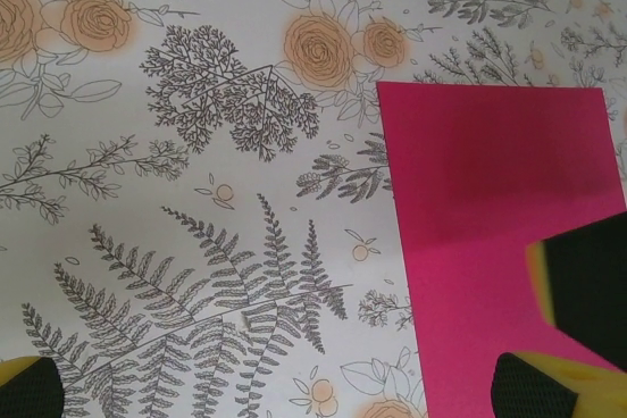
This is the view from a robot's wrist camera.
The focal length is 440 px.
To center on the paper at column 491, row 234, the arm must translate right.
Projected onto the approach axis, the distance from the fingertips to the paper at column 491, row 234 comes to 15.0 centimeters.
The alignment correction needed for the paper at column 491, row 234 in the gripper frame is 12.5 centimeters right and 4.9 centimeters down.
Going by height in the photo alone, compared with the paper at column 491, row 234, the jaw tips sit lower.
